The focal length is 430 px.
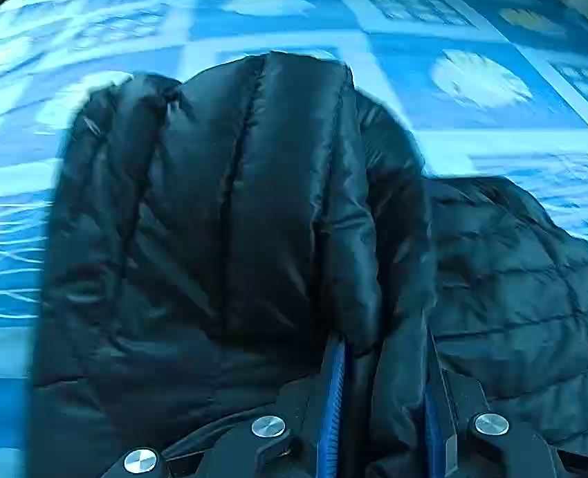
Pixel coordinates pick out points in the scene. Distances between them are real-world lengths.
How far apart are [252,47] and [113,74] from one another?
0.18 metres

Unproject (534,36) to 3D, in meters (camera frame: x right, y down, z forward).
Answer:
(0.396, -0.356, 0.583)

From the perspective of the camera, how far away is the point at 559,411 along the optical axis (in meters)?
0.19

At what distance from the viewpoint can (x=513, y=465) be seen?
0.06m

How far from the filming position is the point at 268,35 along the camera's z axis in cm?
52.7

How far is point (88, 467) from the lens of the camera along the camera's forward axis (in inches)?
6.54

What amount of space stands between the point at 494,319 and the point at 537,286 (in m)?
0.04

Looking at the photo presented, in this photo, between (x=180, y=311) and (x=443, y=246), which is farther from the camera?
(x=443, y=246)

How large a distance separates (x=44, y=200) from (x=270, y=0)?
0.48 meters

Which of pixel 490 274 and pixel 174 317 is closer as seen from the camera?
pixel 174 317

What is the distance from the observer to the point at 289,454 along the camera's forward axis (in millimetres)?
73

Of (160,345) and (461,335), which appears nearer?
(160,345)

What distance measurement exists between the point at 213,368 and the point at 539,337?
186 millimetres

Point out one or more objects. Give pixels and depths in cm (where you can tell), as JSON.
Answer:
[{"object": "jacket", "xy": [231, 218]}, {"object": "bedspread", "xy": [515, 79], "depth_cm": 48.3}]

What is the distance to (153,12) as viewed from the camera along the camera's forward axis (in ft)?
1.96

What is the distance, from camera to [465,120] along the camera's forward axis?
42.1 cm

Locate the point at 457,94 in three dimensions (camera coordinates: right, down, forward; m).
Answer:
(0.187, -0.172, 0.452)

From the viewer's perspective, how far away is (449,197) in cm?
29.0
